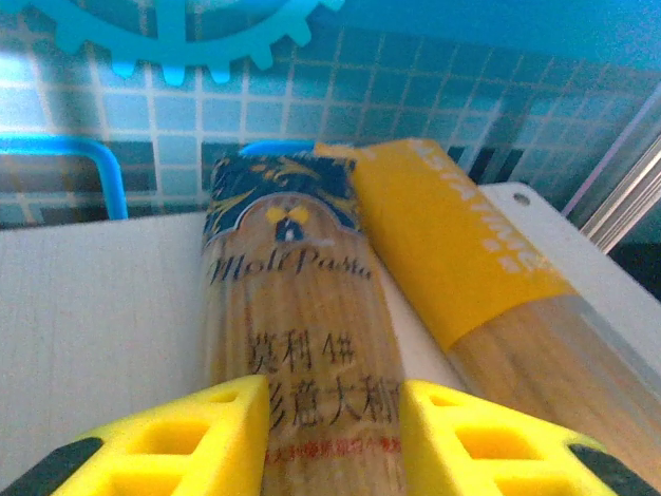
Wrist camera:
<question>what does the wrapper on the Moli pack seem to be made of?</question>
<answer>It looks like clear printed plastic film.</answer>
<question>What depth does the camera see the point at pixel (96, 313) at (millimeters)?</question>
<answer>About 161 millimetres.</answer>
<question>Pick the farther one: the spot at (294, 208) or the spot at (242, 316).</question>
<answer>The spot at (294, 208) is more distant.</answer>
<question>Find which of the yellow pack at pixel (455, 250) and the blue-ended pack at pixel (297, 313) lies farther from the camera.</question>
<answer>My answer is the yellow pack.</answer>
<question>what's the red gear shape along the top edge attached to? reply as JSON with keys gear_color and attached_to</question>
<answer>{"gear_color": "light blue, not red", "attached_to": "seems to be part of the blue mesh-like backdrop"}</answer>
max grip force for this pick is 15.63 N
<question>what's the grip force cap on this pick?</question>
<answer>The cap is 15.63 N.</answer>
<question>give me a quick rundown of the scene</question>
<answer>Two packs of long dry pasta lie side by side on a pale flat surface, one with a dark blue end and one with a yellow end. Behind them is a blue backdrop with a white grid pattern and a gear shape. Two yellow gripper fingers reach in from the bottom of the frame.</answer>
